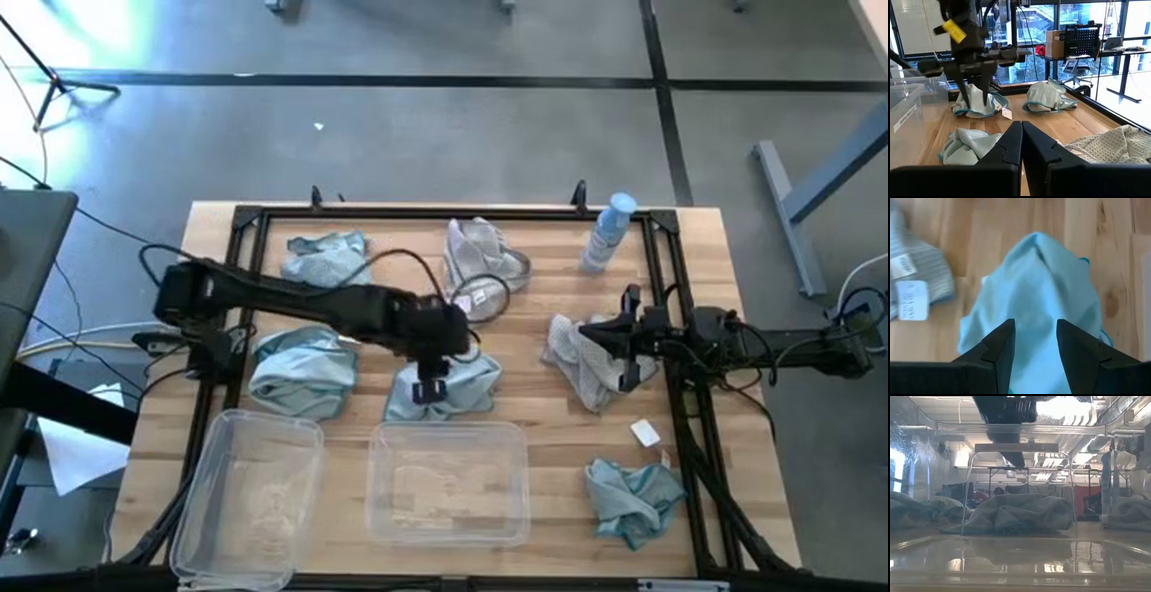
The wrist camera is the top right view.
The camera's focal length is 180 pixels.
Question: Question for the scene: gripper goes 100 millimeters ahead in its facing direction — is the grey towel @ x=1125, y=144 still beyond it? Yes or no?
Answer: yes

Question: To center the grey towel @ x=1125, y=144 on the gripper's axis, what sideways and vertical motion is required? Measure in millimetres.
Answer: 221 to the right and 149 down

